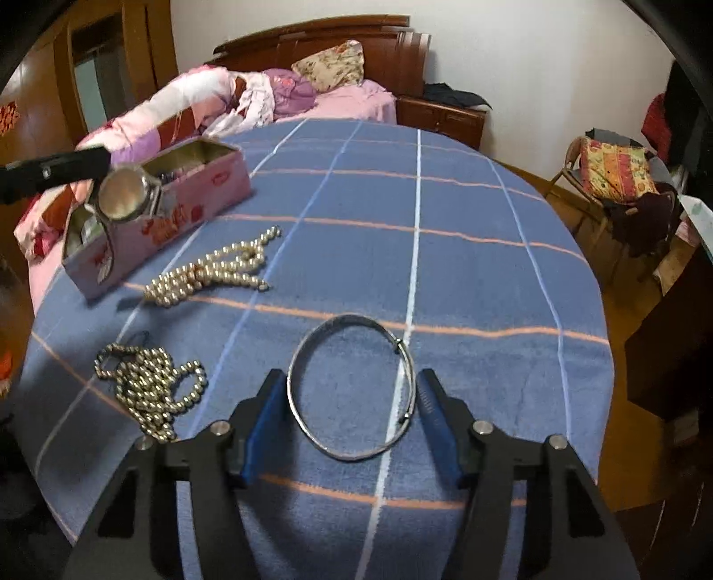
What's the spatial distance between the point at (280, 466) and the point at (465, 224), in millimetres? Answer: 206 mm
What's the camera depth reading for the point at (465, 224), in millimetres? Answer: 198 mm
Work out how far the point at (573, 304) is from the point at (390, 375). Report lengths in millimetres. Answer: 136 mm
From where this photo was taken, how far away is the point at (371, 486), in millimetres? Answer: 90 mm
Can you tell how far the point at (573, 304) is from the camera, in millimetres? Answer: 137 mm
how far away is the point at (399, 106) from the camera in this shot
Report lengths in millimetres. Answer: 1281 mm
